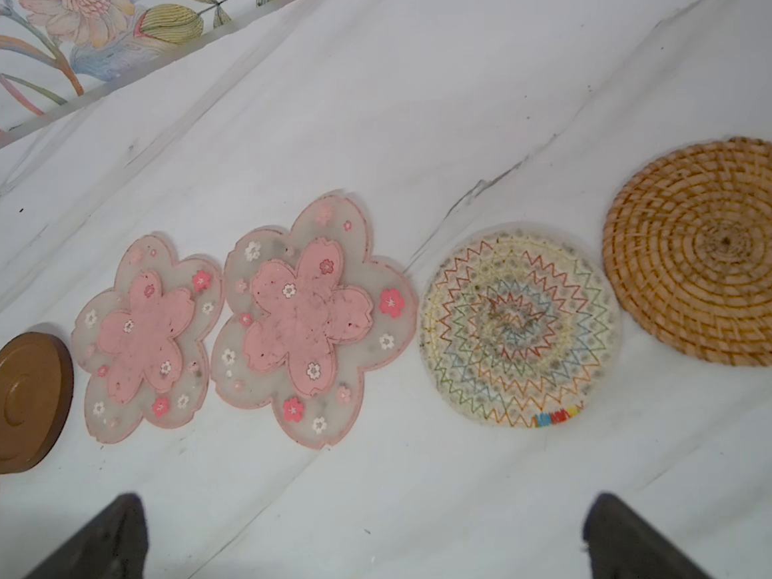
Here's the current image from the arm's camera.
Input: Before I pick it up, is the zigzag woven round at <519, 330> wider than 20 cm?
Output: no
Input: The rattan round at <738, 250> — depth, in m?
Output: 0.215
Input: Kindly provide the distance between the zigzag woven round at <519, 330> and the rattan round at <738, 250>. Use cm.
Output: 10.7
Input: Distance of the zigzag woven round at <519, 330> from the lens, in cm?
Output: 24.4
